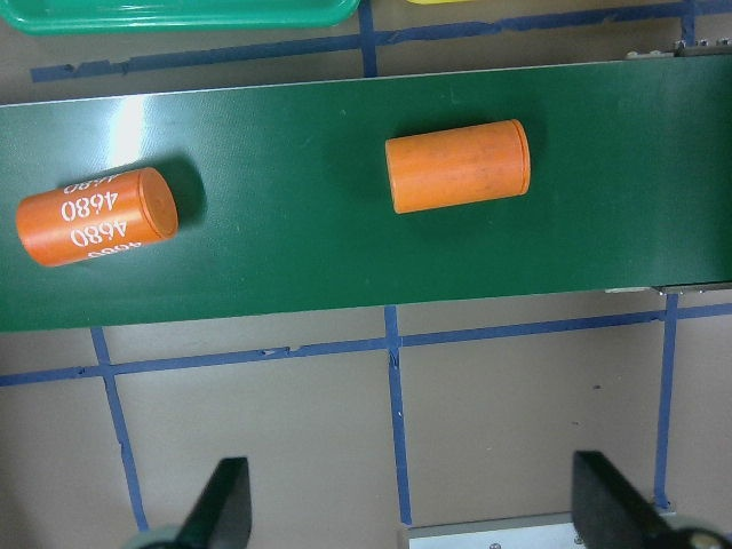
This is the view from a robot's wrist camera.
Query: What would you say the width of the orange cylinder at (120, 212) is, in meters?
Result: 0.046
Query: Longest visible extent of the orange cylinder at (120, 212), in meters?
Result: 0.093
Query: Where along the depth axis is the orange cylinder at (120, 212), counting from the camera, in meters?
Result: 0.317
